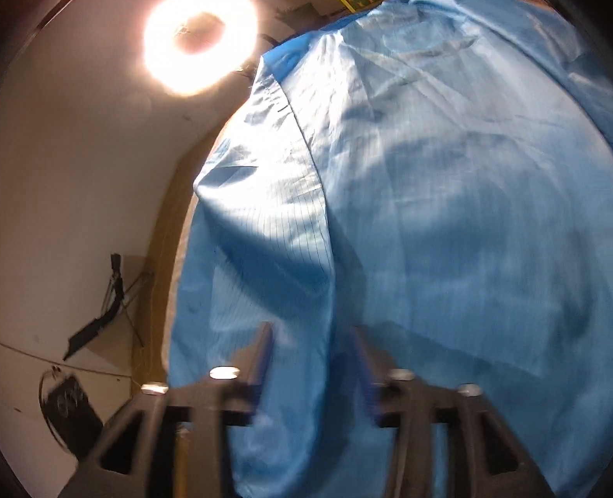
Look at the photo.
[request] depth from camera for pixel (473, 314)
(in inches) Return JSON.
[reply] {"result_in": 3.5}
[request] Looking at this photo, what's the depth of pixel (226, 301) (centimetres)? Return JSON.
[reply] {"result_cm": 21.4}
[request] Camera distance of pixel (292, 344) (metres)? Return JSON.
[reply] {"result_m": 0.148}
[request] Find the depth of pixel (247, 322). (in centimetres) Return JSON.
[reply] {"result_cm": 18.4}
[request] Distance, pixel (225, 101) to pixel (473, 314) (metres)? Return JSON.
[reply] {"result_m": 2.068}
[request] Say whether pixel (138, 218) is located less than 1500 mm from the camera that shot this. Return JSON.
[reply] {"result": false}
